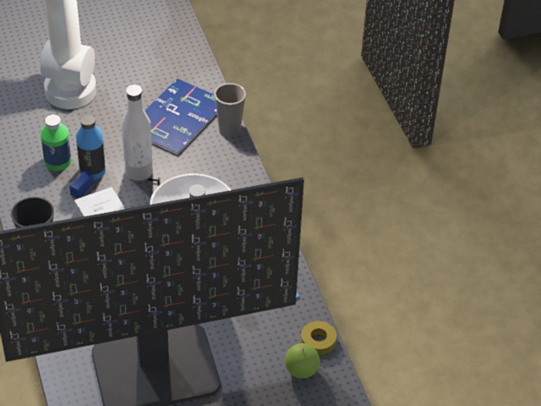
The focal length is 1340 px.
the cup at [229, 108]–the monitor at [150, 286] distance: 0.66 metres
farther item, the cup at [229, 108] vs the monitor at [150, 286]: The cup
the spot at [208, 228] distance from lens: 2.27 metres
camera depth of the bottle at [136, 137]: 2.77 metres
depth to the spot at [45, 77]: 2.99 metres
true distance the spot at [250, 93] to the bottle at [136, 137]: 1.66 metres
